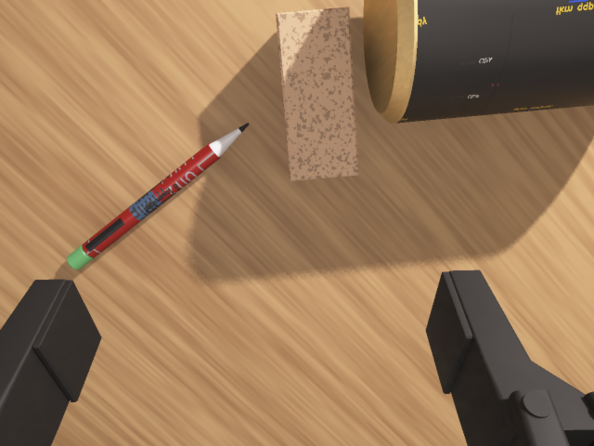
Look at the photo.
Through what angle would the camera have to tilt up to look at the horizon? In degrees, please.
78
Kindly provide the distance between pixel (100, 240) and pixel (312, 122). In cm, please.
11.0
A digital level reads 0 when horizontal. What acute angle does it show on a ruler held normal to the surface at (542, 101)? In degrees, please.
23
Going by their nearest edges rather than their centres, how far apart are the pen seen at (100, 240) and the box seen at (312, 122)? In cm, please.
1.6
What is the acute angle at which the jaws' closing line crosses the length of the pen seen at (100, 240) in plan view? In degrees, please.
36
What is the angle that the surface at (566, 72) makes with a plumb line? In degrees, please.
49
